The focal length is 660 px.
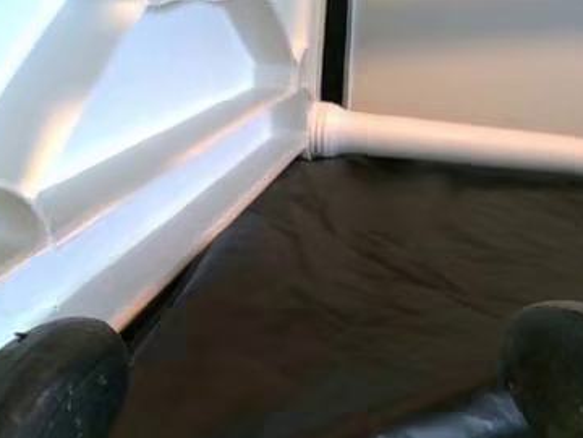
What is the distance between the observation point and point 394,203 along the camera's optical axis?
1.518 ft

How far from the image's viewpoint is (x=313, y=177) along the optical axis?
506 millimetres

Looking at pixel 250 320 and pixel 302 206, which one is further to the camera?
pixel 302 206

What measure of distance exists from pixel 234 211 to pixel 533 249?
18.1 cm

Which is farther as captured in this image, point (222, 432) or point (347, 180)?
point (347, 180)

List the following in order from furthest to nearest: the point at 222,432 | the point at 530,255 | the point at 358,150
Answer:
the point at 358,150 → the point at 530,255 → the point at 222,432

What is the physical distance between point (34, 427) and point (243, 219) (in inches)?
13.42

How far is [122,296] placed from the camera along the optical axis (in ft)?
1.015

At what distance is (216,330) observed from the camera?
0.278 metres

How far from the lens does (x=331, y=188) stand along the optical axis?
18.96 inches

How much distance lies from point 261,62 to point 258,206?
11.6 cm

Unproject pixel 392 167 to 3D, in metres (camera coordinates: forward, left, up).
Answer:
(0.551, -0.083, 0.042)

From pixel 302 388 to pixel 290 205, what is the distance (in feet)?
0.703

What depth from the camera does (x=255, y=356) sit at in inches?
10.26

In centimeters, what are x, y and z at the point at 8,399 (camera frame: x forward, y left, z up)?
(6.7, 3.0, -1.9)

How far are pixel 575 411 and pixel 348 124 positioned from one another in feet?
1.641

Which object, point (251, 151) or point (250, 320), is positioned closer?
point (250, 320)

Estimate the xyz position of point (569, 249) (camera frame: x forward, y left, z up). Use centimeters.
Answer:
(39.3, -16.3, -1.8)

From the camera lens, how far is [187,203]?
0.381 m

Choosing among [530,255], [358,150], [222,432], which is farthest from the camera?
[358,150]

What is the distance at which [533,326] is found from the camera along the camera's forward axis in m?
0.094

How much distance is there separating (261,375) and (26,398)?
0.600ft

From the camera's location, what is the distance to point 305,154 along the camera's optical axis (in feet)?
1.832
